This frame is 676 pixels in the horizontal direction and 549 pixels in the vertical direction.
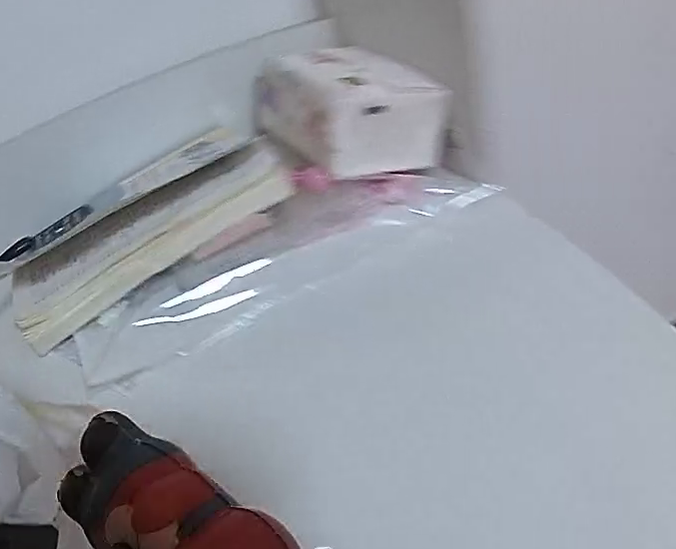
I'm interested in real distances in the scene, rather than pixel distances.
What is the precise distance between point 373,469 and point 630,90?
2.445 ft

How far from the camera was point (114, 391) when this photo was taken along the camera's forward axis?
0.335 meters

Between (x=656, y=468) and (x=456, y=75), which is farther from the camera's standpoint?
(x=456, y=75)

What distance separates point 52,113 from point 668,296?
1.143m

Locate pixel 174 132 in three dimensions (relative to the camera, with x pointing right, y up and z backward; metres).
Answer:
(-0.130, 0.122, -0.492)

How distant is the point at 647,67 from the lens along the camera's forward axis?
2.550 feet

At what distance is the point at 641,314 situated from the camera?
0.327 m

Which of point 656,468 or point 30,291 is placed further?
point 30,291

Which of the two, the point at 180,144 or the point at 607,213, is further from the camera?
the point at 607,213

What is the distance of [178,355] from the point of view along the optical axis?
0.349 m

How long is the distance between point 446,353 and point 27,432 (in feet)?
0.722

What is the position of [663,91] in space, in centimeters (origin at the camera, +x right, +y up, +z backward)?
(50.1, 30.0, -82.1)

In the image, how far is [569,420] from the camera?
11.04 inches

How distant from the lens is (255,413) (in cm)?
30.9

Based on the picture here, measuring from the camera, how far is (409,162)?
0.430 metres

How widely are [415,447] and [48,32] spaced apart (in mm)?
398

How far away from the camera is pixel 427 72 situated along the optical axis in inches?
16.67

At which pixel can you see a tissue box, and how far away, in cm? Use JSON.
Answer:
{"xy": [354, 110], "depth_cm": 39.0}
